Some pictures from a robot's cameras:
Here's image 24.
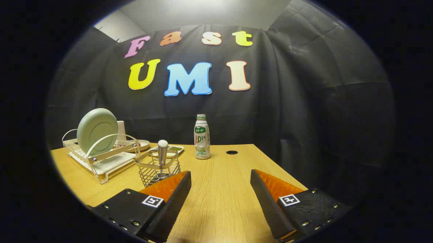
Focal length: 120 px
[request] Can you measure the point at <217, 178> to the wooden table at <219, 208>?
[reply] Approx. 13.3cm
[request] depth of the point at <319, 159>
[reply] Approx. 42.4cm
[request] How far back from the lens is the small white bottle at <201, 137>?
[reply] Approx. 45.5cm
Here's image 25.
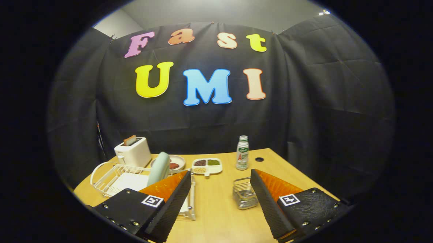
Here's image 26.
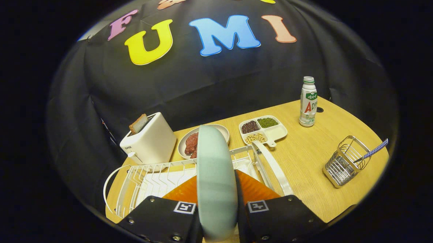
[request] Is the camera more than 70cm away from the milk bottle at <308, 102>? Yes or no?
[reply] No
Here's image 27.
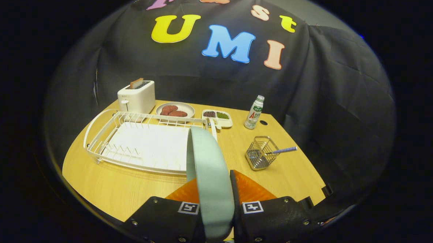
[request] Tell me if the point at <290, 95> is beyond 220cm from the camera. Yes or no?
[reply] No
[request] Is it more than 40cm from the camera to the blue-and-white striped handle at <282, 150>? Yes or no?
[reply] No
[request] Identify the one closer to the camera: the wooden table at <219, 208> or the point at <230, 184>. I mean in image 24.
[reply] The wooden table at <219, 208>
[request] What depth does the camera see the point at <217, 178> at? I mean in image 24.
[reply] Approx. 30.1cm
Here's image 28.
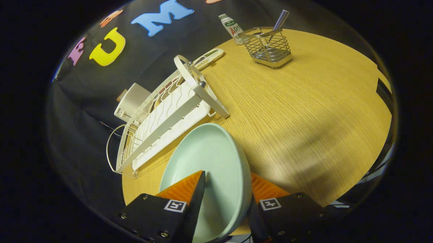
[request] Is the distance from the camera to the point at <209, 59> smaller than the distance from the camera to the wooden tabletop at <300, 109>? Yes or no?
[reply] No
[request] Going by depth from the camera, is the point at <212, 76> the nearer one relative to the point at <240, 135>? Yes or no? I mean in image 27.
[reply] No
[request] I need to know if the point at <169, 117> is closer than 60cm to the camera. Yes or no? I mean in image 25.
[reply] No
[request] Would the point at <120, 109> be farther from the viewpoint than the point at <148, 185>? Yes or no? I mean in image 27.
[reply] Yes
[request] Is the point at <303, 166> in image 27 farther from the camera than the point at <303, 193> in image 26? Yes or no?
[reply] Yes
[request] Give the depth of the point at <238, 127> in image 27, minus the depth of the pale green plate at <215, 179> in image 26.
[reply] 54.1cm
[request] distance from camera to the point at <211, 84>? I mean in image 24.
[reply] Approx. 85.5cm
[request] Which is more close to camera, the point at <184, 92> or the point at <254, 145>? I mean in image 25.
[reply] The point at <184, 92>
